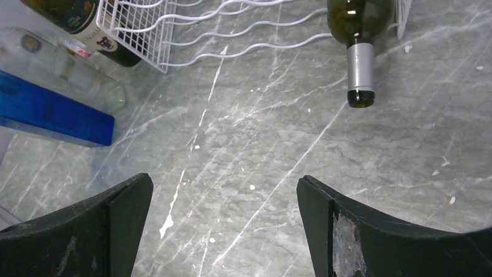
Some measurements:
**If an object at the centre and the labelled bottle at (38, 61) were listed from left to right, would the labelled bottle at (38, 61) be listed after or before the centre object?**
Before

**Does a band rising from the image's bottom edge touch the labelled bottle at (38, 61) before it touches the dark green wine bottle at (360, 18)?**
Yes

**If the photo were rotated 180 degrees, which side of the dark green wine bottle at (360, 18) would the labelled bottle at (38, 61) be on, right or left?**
Right

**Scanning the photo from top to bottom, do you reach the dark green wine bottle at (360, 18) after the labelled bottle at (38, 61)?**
No

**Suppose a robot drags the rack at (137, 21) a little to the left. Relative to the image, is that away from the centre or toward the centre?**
Away from the centre

